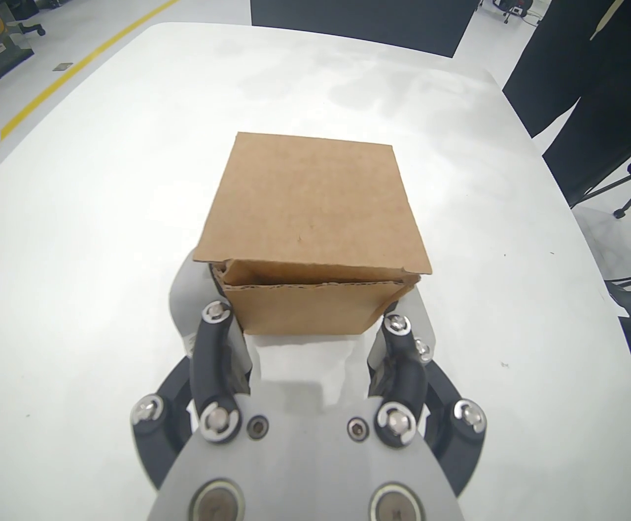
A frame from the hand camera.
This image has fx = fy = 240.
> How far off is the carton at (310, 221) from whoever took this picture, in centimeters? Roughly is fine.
9 cm.
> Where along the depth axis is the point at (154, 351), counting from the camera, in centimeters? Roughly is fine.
14 cm.
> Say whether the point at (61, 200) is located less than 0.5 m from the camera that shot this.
Yes.
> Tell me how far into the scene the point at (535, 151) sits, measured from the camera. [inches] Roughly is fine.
11 in.
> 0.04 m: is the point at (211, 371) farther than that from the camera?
Yes.
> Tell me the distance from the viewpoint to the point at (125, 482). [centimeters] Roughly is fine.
11 cm.
